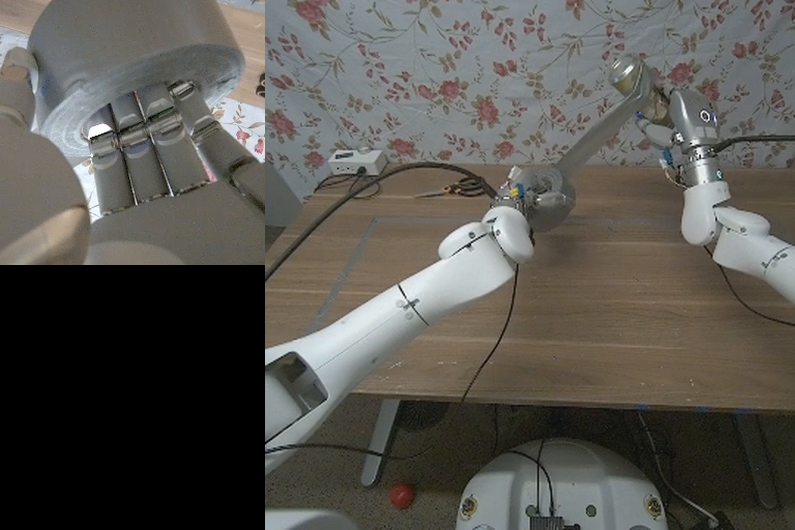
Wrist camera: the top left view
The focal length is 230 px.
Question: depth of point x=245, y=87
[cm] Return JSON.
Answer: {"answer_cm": 43.7}

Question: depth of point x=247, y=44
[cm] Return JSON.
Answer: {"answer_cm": 32.1}

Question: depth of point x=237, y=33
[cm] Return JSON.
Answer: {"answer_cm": 30.4}

